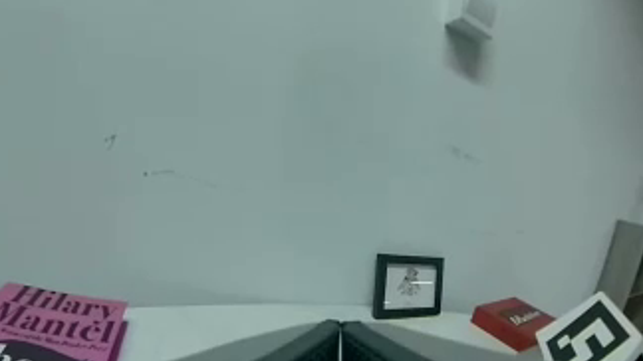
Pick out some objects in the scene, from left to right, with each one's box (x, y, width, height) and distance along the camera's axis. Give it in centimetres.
small black picture frame: [373, 254, 72, 65], 52.3 cm
red box: [472, 298, 82, 53], 48.5 cm

